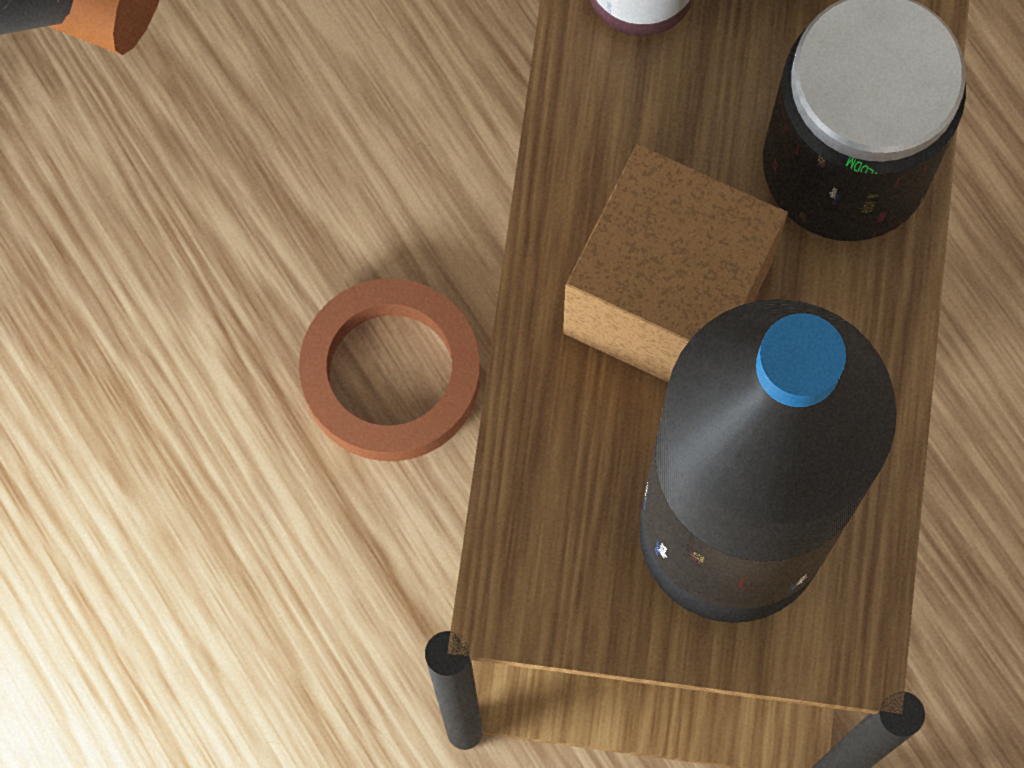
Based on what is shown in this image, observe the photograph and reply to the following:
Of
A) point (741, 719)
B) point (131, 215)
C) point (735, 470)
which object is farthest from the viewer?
point (131, 215)

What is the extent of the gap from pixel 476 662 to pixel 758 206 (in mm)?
431

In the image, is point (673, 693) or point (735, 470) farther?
point (673, 693)

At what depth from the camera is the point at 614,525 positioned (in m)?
1.155

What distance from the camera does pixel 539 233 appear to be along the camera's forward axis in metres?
1.193

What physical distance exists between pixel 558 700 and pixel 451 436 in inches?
6.85

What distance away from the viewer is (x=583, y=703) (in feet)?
4.698

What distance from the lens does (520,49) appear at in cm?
155.1

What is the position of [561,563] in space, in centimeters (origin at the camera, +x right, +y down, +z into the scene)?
(2.3, 8.5, 115.1)

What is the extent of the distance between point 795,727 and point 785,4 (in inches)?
17.41

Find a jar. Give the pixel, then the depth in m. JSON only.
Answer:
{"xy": [863, 117], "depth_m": 1.077}

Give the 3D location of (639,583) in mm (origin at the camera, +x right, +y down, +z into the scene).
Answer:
(60, 94, 1148)

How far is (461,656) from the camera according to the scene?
3.740ft

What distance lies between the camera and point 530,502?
115.9 centimetres

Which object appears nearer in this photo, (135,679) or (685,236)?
(685,236)

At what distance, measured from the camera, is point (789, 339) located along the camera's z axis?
0.855 meters

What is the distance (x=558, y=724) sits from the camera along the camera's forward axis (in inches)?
56.26

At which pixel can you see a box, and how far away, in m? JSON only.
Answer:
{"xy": [667, 261], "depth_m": 1.104}

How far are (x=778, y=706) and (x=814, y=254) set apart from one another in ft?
1.146
